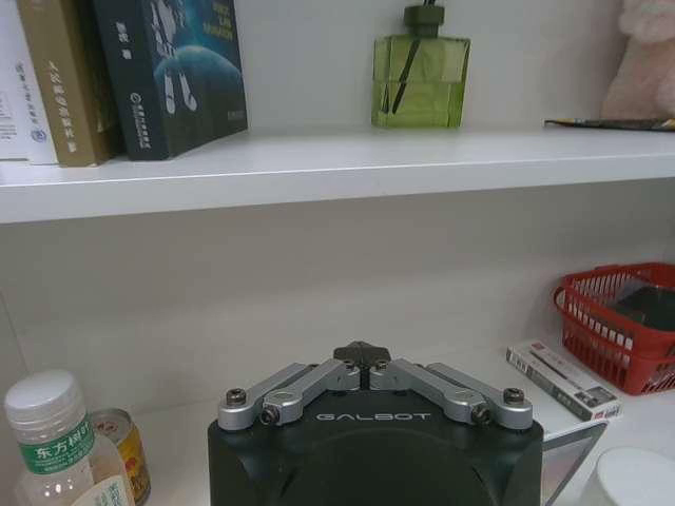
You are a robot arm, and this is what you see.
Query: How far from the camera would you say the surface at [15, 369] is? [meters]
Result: 0.421 meters
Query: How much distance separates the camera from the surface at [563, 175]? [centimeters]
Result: 27.3 centimeters
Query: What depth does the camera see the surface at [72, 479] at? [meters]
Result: 0.273 meters
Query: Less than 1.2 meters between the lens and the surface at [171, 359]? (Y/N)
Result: Y
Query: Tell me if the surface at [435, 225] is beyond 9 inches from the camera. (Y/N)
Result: Y
